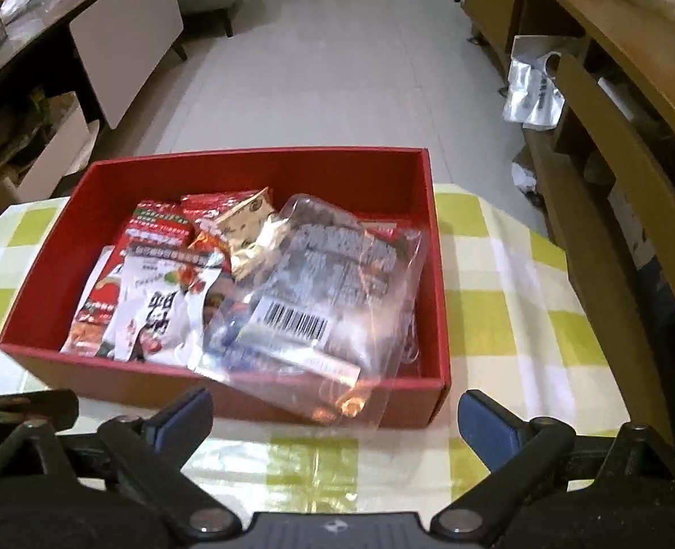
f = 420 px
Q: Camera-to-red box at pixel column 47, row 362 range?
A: 0.209 m
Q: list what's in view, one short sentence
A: A robot gripper faces an open box of snack-like packets and a clear plastic bag on a checkered tablecloth, with wooden furniture and a tiled floor behind.
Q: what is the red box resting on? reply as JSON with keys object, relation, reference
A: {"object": "red box", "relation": "on", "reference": "checkered tablecloth"}
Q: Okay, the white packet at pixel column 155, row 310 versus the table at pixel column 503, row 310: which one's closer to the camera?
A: The white packet
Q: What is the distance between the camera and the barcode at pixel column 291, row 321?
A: 0.205 m
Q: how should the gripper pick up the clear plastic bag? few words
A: Pinch a loose edge, lift gently
